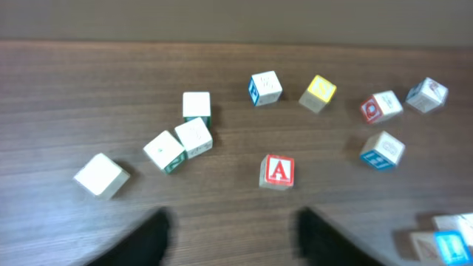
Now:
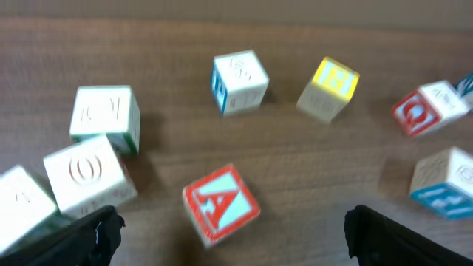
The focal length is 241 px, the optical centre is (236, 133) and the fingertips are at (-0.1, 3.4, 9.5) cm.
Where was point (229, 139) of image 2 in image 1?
[258, 121]
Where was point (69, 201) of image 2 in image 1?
[189, 147]
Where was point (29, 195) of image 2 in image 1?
[172, 143]
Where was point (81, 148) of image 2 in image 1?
[190, 124]
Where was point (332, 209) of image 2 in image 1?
[314, 162]
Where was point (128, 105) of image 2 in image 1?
[209, 102]
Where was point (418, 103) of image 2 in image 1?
[372, 104]
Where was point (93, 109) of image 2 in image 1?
[192, 104]
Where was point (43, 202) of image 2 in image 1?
[177, 146]
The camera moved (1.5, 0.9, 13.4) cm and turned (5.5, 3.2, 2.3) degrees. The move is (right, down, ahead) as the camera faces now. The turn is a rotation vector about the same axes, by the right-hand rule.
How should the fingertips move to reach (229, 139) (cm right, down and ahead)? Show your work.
Same point in image 1: (258, 121)
Lens distortion: small
With the camera's turn undone = (258, 121) rotated by (-5.5, -3.2, -2.3) degrees = (244, 144)
Shift in x = 244 − 229 = 15 px
Pixels from centre = 244 − 236 = 8 px
Depth = (focal length × move right − pixels from centre × move ahead) / shift = (241 × 1.5 − 8 × 13.4) / 15 = (361.5 − 107.2) / 15 = 254.3 / 15 = 17.0 cm
Right of the camera = (x − centre x) × depth / focal length = (229 − 236) × 17.0 / 241 = -0.5 cm
Down from the camera = (y − centre y) × depth / focal length = (139 − 133) × 17.0 / 241 = 0.4 cm
From the fingertips = (right, down, depth) − fingertips = (-0.5, 0.4, 17.0) − (-0.1, 3.4, 9.5) = (-0.4, -3.0, 7.5) cm
If I closed now, would that point be between the fingertips? no
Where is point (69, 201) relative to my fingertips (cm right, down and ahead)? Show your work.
Same point in image 1: (189, 147)
Lens distortion: small
With the camera's turn undone = (189, 147) rotated by (-5.5, -3.2, -2.3) degrees = (175, 173)
Shift in x = 175 − 69 = 106 px
Pixels from centre = 175 − 236 = -61 px
Depth = (focal length × move right − pixels from centre × move ahead) / shift = (241 × 1.5 − (-61) × 13.4) / 106 = (361.5 − (-817.4)) / 106 = 1178.9 / 106 = 11.1 cm
Right of the camera = (x − centre x) × depth / focal length = (69 − 236) × 11.1 / 241 = -7.7 cm
Down from the camera = (y − centre y) × depth / focal length = (201 − 133) × 11.1 / 241 = 3.1 cm
From the fingertips = (right, down, depth) − fingertips = (-7.7, 3.1, 11.1) − (-0.1, 3.4, 9.5) = (-7.6, -0.3, 1.6) cm
If I closed now, would that point be between the fingertips? no
